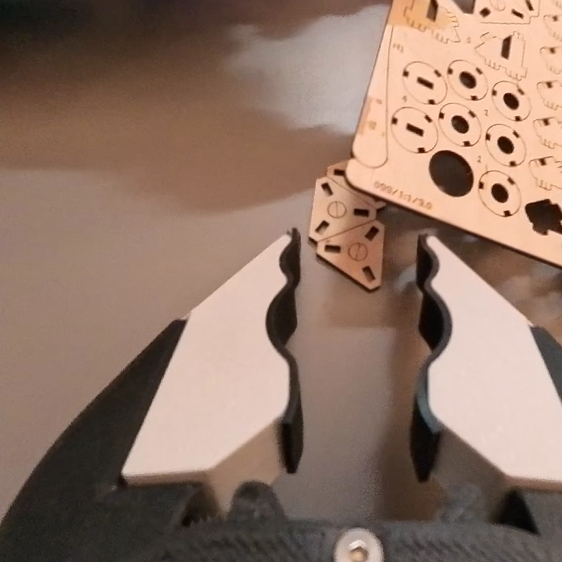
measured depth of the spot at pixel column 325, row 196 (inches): 6.7
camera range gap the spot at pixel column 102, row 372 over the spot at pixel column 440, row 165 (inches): 0.9
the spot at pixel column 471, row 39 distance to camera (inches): 5.8
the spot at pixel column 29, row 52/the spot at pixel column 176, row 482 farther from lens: spot at pixel column 29, row 52
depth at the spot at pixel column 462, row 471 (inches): 2.6
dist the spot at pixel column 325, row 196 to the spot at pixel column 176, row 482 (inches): 5.0
